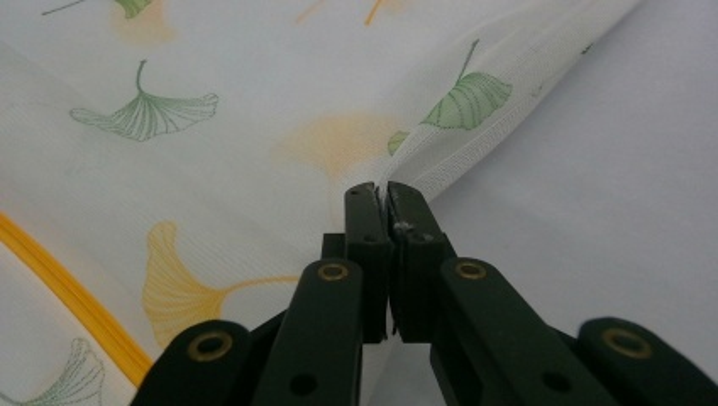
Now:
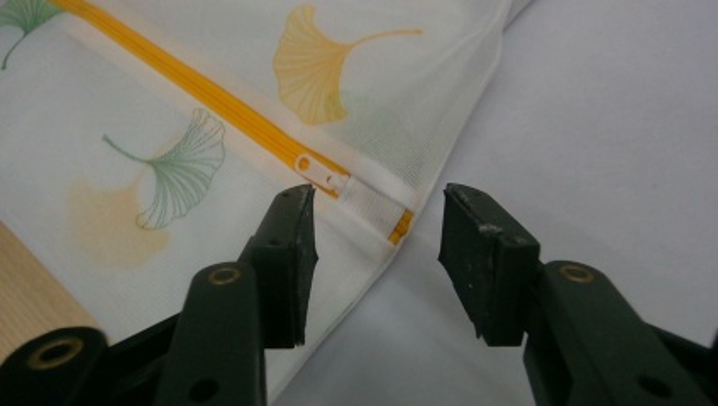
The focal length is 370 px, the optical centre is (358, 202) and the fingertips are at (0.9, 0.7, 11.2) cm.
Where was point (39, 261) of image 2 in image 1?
out of view
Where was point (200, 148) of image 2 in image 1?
[77, 396]
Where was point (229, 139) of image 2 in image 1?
[107, 384]
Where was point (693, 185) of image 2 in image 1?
out of view
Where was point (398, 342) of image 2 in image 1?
out of view
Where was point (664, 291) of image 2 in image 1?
out of view
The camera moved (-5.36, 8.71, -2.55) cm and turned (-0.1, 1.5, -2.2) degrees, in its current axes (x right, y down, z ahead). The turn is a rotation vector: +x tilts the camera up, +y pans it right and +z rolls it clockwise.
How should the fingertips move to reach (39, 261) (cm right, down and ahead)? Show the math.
In image 1: out of view, so can't triangulate
Depth: about 17.1 cm
Right of the camera: about -14.9 cm
Down from the camera: about 2.8 cm
From the fingertips = (right, down, depth) - fingertips = (-14.9, 2.8, 17.1) - (0.9, 0.7, 11.2) = (-15.8, 2.1, 5.9) cm
Would the fingertips close on that exact spot? no
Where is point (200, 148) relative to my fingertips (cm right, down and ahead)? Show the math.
In image 1: (77, 396)
Lens distortion: small
Corrected for the turn = (77, 396) rotated by (0.1, -1.5, 2.2) degrees = (54, 388)
Parallax in y = 388 - 148 = 240 px
Pixels from centre = 388 - 202 = 186 px
Depth = (focal length * move down - pixels from centre * move ahead) / parallax = (370 * 8.71 - 186 * (-2.55)) / 240 = (3222.7 - (-474.3)) / 240 = 3697 / 240 = 15.4 cm
Right of the camera = (x - centre x) * depth / focal length = (200 - 358) * 15.4 / 370 = -6.6 cm
Down from the camera = (y - centre y) * depth / focal length = (148 - 202) * 15.4 / 370 = -2.2 cm
From the fingertips = (right, down, depth) - fingertips = (-6.6, -2.2, 15.4) - (0.9, 0.7, 11.2) = (-7.5, -2.9, 4.2) cm
Would the fingertips close on that exact spot? no
